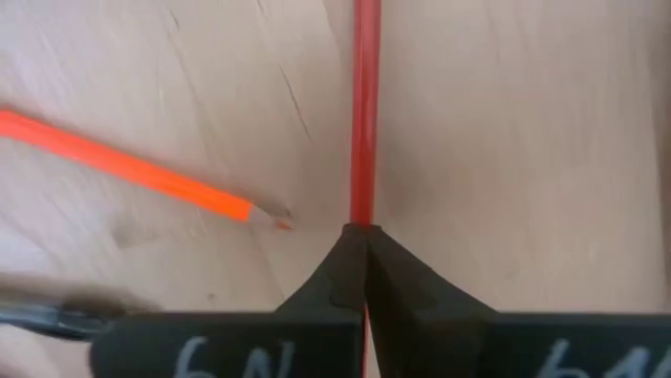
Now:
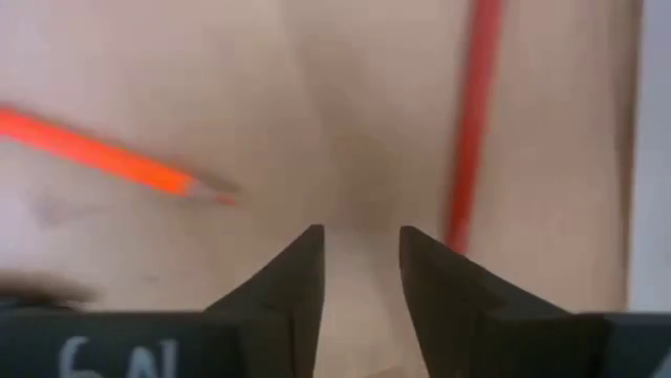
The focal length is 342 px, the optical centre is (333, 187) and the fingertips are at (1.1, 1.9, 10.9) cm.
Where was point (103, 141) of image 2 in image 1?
[176, 171]
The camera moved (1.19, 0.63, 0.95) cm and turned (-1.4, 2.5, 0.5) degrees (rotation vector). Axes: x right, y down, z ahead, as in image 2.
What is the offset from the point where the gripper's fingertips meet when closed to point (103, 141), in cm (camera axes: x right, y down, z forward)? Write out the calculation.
Match in image 1: (176, 171)
Lens distortion: small
With the camera's turn undone = (176, 171) rotated by (1.4, -2.5, -0.5) degrees = (157, 164)
Shift in x = 157 - 103 = 54 px
Pixels from centre = 157 - 333 = -176 px
Depth = (focal length * move right - pixels from centre * move ahead) / shift = (342 * 1.19 - (-176) * 0.95) / 54 = (406.98 - (-167.2)) / 54 = 574.18 / 54 = 10.6 cm
Right of the camera = (x - centre x) * depth / focal length = (103 - 333) * 10.6 / 342 = -7.1 cm
Down from the camera = (y - centre y) * depth / focal length = (141 - 187) * 10.6 / 342 = -1.4 cm
Offset = (right, down, depth) - fingertips = (-7.1, -1.4, 10.6) - (1.1, 1.9, 10.9) = (-8.2, -3.3, -0.3) cm
Between the fingers? no
